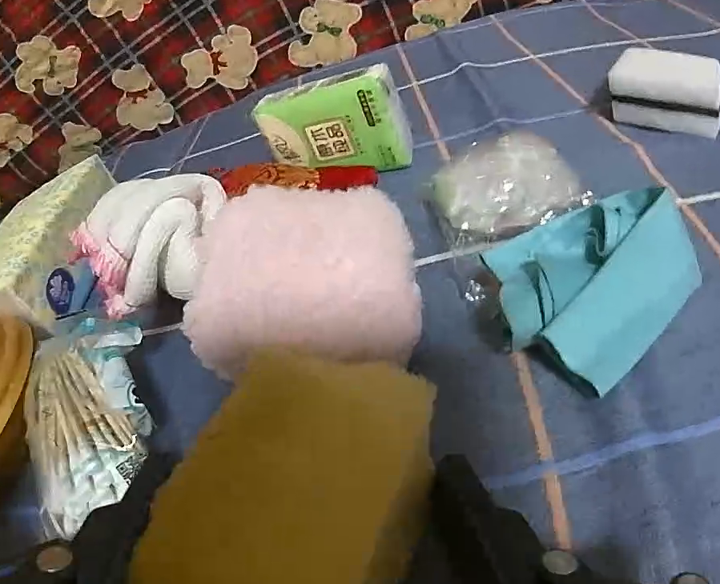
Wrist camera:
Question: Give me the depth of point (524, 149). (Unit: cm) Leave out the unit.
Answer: 18.5

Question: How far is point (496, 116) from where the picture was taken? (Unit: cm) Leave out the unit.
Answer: 25.4

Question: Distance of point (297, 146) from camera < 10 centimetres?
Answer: no

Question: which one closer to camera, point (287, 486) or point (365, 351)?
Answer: point (287, 486)

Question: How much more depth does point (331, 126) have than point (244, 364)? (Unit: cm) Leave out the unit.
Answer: 8.4

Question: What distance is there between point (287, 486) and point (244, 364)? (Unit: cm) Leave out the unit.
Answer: 5.8

